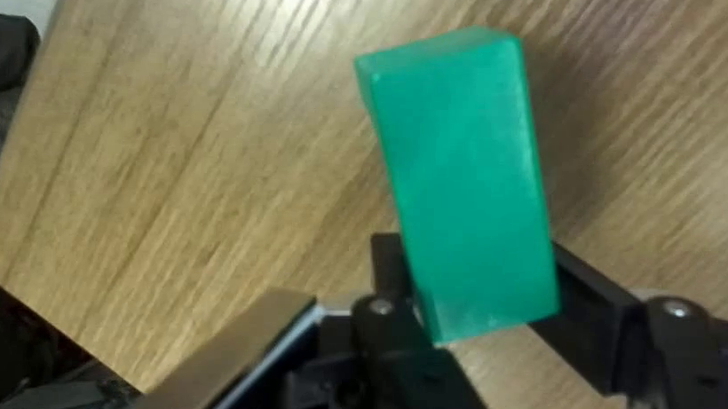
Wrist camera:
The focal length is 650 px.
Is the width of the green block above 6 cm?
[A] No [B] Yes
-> [A] No
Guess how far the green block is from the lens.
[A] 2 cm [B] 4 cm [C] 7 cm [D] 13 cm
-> [D] 13 cm
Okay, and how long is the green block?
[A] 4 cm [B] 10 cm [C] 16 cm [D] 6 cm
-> [D] 6 cm
